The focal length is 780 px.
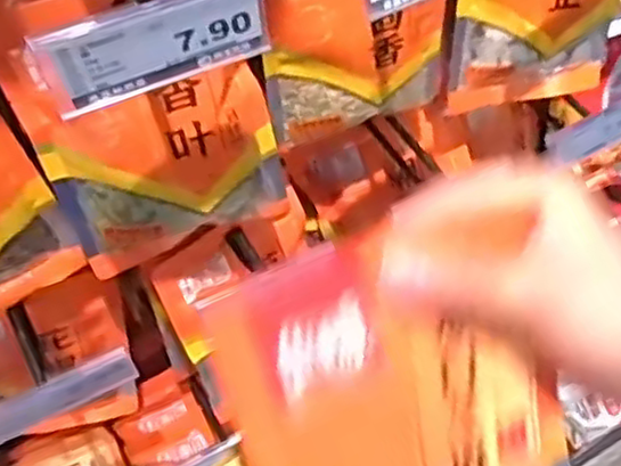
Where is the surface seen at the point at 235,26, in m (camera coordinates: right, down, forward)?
(-0.032, -0.095, 0.378)

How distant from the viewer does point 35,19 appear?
0.414m

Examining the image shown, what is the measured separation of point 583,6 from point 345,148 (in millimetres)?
239

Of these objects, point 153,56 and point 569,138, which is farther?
point 569,138

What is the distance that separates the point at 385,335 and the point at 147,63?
0.174 metres

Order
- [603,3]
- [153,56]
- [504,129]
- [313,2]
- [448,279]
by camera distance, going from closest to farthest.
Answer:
[448,279], [153,56], [313,2], [603,3], [504,129]

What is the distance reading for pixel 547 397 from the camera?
315 millimetres

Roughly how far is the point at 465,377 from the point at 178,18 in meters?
0.201

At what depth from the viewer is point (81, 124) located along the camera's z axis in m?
0.466

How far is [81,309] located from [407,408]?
40.0 cm

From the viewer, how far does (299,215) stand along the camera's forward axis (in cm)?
66.6

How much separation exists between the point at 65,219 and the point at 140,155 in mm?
80

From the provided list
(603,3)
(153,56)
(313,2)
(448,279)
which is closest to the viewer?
(448,279)

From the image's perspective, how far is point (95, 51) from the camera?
356mm

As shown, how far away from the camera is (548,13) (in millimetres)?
561

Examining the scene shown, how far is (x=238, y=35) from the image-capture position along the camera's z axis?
381 millimetres

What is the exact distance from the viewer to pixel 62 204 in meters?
0.515

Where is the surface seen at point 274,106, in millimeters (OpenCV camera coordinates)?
(-22, -87, 559)

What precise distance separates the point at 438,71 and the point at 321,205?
0.174 metres

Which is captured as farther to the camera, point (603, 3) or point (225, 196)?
point (603, 3)

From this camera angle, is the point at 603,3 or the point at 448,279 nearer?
the point at 448,279

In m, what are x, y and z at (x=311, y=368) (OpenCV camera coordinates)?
(0.002, 0.048, 0.279)

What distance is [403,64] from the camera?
21.87 inches
